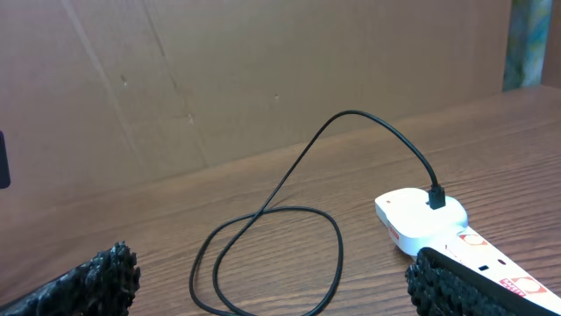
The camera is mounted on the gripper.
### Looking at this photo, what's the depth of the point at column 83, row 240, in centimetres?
50.7 cm

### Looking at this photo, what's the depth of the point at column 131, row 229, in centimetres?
50.0 cm

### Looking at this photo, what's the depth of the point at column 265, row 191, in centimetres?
49.5 cm

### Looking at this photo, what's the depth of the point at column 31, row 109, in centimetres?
58.8 cm

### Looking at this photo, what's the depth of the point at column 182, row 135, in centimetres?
62.2 cm

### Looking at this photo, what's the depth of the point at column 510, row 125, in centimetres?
47.8 cm

